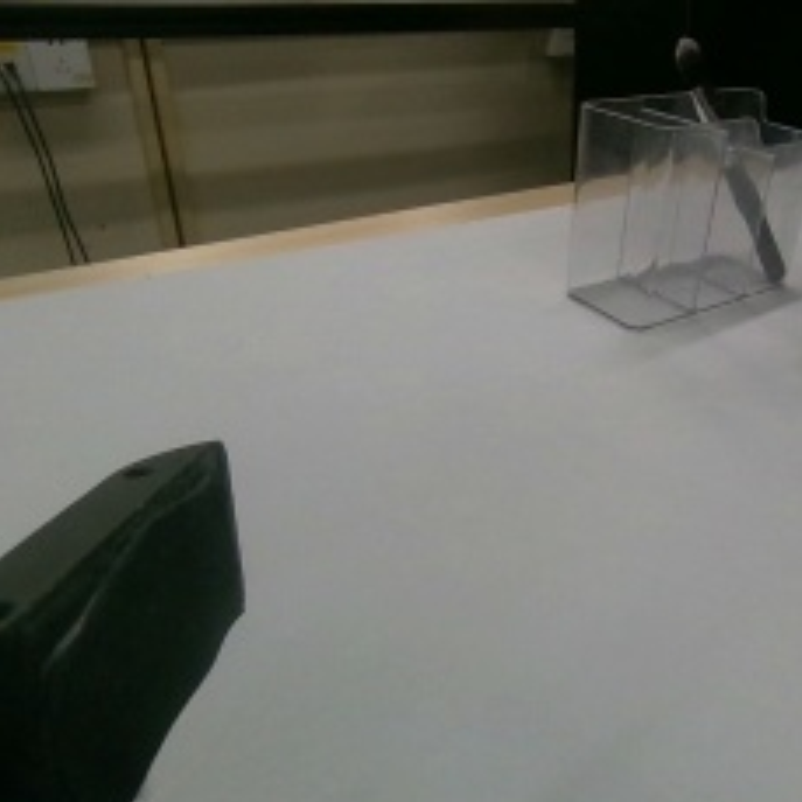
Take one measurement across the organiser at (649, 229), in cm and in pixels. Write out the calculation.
Real size ≈ 12.1 cm
Edges: (693, 92), (693, 313)
Apparent size = 313 - 92 = 221 px
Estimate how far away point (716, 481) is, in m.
0.284
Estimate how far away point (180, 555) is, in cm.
7.5
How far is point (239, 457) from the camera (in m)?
0.282
